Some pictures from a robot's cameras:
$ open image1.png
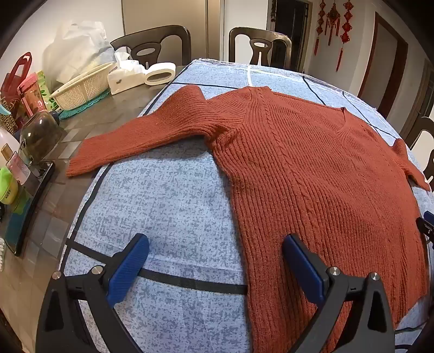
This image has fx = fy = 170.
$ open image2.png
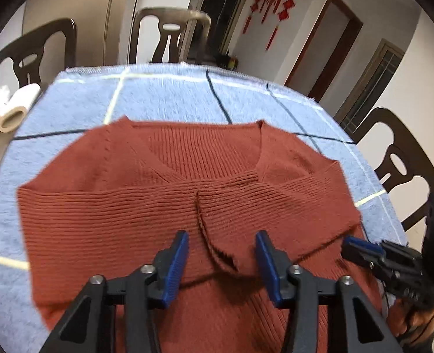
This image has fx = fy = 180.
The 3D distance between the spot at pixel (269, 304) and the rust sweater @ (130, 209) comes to 13.0 cm.
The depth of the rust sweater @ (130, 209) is 12.6 cm.
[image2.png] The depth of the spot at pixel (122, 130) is 17.2 cm.
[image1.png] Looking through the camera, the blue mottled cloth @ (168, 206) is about 12.7 cm away.
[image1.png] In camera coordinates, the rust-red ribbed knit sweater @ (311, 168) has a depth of 14.8 cm.
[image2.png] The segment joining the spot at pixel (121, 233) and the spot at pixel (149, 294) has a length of 6.6 cm.
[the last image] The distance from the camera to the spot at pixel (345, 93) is 205.6 cm.
